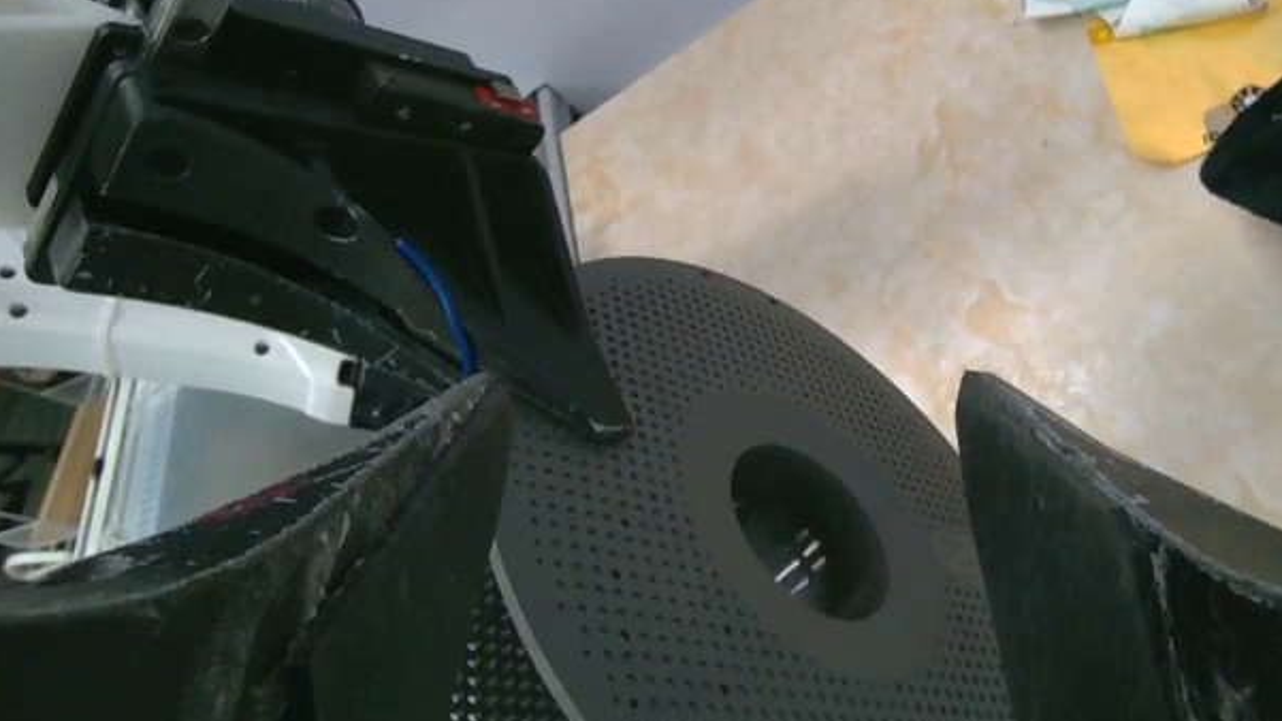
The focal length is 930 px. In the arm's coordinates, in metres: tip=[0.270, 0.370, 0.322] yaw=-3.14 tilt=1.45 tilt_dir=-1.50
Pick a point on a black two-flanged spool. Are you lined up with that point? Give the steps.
Black two-flanged spool: pixel (734, 611)
Where the gripper would land if lowered straight down: (1103, 666)
Offset right in the image ≈ -0.040 m
Offset up in the image ≈ -0.017 m (measured in the arm's xy plane; from this camera angle, the point appears above the landing spot)
Image right, in the arm's axes = (cos(yaw), sin(yaw)) = (cos(-3.14), sin(-3.14)) = (-1.000, -0.002)
Image up, in the arm's axes = (-sin(yaw), cos(yaw)) = (0.002, -1.000)
Move = offset right × image right + offset up × image up = -0.040 × (-1.000, -0.002) + (-0.017) × (0.002, -1.000) = (0.040, 0.017) m
Target = tip + move = (0.270, 0.370) + (0.040, 0.017) = (0.310, 0.387) m
Distance to move = √(0.040² + 0.017²) = 0.043 m
Lined up (within 0.02 m)? 0.043 ≥ 0.02, so no
